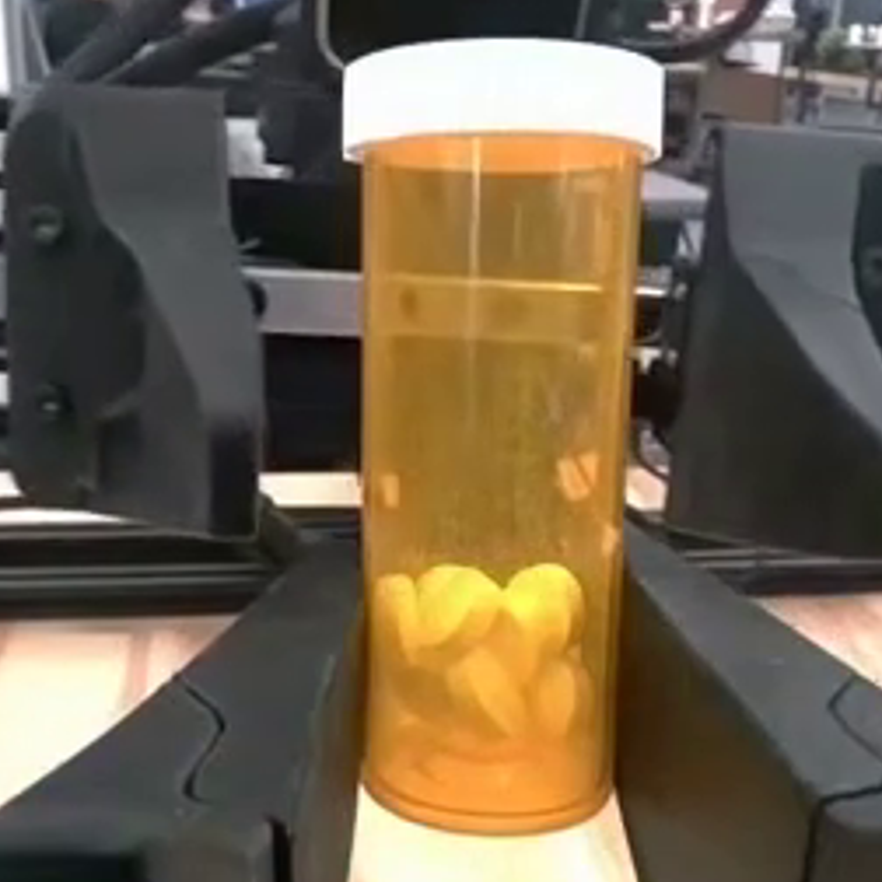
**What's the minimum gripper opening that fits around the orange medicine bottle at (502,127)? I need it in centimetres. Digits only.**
2

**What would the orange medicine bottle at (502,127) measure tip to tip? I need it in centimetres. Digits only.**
6

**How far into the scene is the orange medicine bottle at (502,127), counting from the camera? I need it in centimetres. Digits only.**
9

